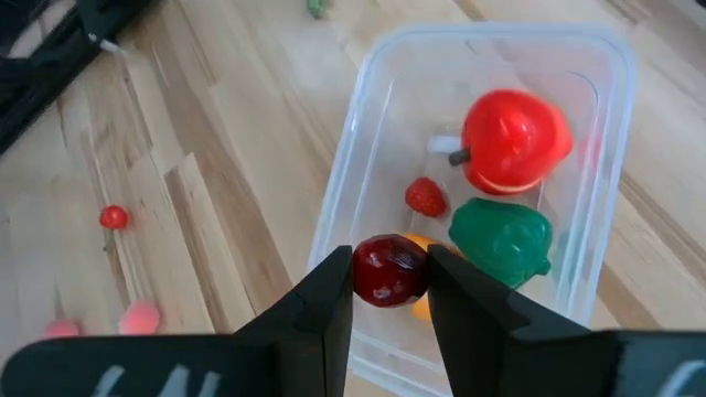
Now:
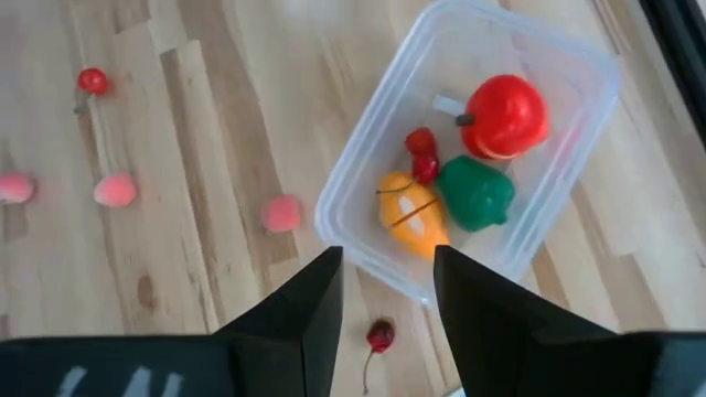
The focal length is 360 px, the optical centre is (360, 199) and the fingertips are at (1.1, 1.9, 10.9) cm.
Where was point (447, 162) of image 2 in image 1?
[456, 211]
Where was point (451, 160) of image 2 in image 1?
[460, 207]
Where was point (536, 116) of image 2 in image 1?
[546, 128]
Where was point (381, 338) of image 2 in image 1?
out of view
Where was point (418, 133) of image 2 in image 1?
[417, 185]
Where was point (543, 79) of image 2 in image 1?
[549, 85]
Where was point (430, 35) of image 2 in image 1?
[389, 74]
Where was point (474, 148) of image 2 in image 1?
[483, 186]
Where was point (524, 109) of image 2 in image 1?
[526, 125]
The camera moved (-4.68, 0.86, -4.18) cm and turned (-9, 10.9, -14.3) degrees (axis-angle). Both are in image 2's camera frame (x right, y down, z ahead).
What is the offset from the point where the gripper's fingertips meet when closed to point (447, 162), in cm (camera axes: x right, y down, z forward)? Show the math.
Same point in image 1: (456, 211)
Lens distortion: small
Without the rotation = (456, 211) rotated by (9, -10.9, 14.3) degrees = (387, 170)
Shift in x = 387 - 447 = -60 px
Pixels from centre = 387 - 360 = 27 px
Depth = (focal length · move right - pixels from centre · move ahead) / shift = (360 · (-4.68) - 27 · (-4.18)) / (-60) = (-1684.8 - (-112.86)) / (-60) = -1571.94 / (-60) = 26.2 cm
Right of the camera = (x - centre x) · depth / focal length = (447 - 360) · 26.2 / 360 = 6.3 cm
Down from the camera = (y - centre y) · depth / focal length = (162 - 199) · 26.2 / 360 = -2.7 cm
Offset = (right, down, depth) - fingertips = (6.3, -2.7, 26.2) - (1.1, 1.9, 10.9) = (5.2, -4.6, 15.3) cm
Would closing now pinch that exact spot? no
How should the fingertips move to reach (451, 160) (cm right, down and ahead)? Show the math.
Same point in image 1: (460, 207)
Lens distortion: small
Without the rotation = (460, 207) rotated by (9, -10.9, 14.3) degrees = (392, 167)
Shift in x = 392 - 451 = -59 px
Pixels from centre = 392 - 360 = 32 px
Depth = (focal length · move right - pixels from centre · move ahead) / shift = (360 · (-4.68) - 32 · (-4.18)) / (-59) = (-1684.8 - (-133.76)) / (-59) = -1551.04 / (-59) = 26.3 cm
Right of the camera = (x - centre x) · depth / focal length = (451 - 360) · 26.3 / 360 = 6.6 cm
Down from the camera = (y - centre y) · depth / focal length = (160 - 199) · 26.3 / 360 = -2.8 cm
Offset = (right, down, depth) - fingertips = (6.6, -2.8, 26.3) - (1.1, 1.9, 10.9) = (5.5, -4.7, 15.4) cm
Would closing now pinch that exact spot? no
